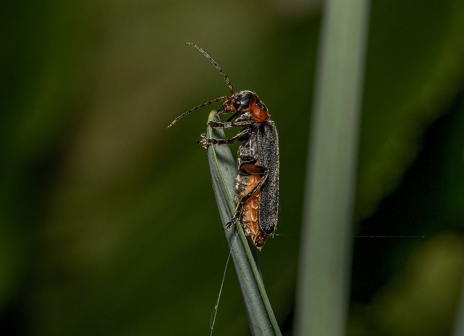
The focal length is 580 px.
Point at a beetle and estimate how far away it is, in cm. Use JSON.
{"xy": [248, 159], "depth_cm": 4.7}
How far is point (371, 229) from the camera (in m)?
0.052
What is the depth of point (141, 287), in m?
0.051
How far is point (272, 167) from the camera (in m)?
0.047
